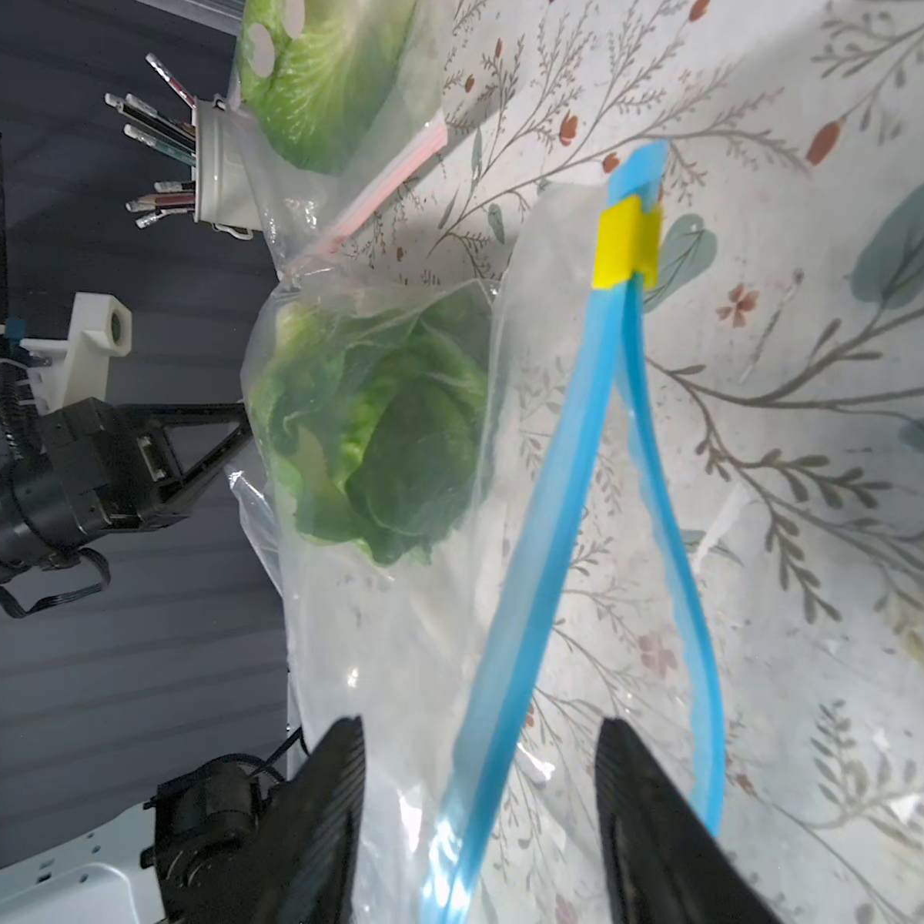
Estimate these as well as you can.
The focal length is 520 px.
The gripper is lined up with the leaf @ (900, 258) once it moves 86 mm right and 74 mm up.
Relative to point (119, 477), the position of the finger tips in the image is lower.
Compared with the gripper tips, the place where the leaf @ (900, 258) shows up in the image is higher.
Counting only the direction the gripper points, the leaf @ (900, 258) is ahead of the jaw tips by 52 mm.
